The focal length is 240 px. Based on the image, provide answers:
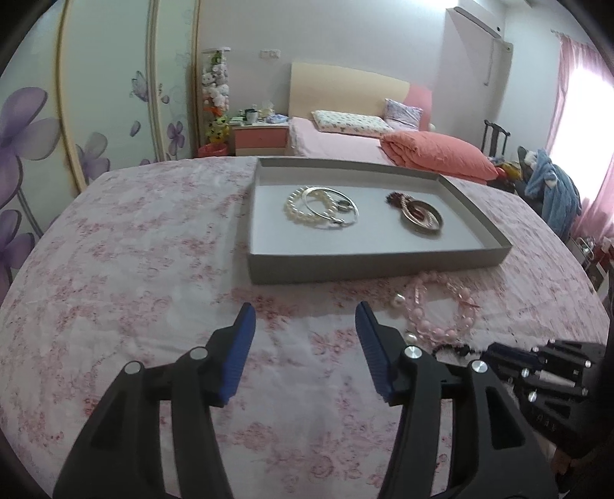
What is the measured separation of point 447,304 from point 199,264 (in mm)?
241

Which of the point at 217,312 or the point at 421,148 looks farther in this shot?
the point at 421,148

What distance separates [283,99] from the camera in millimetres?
1863

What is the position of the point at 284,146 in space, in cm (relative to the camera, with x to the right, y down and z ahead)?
(-18.0, -88.2, 185.6)

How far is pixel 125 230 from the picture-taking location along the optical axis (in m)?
0.23

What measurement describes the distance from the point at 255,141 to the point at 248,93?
0.54 meters

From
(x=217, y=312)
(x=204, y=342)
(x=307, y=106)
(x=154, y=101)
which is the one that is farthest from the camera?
(x=307, y=106)

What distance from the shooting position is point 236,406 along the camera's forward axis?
120 mm

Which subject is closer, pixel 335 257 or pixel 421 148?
pixel 335 257

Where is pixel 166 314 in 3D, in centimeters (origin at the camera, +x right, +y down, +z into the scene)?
(-11.3, 5.2, 16.2)

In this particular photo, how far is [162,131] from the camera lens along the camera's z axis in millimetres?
1207

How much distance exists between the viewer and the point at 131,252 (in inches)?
8.12

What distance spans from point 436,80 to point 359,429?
114.31 inches

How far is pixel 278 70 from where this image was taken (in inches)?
65.62

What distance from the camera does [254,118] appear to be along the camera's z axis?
68.79 inches

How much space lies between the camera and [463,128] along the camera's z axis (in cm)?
214.5

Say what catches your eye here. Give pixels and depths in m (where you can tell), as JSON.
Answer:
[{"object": "metal bangle", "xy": [420, 217]}, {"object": "nightstand", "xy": [261, 140], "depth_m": 1.792}, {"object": "pink bead bracelet", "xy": [441, 311]}, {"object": "grey tray", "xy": [368, 265], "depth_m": 0.195}, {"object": "orange-pink quilt", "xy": [438, 155], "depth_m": 1.095}]

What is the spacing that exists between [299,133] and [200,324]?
168.4 centimetres
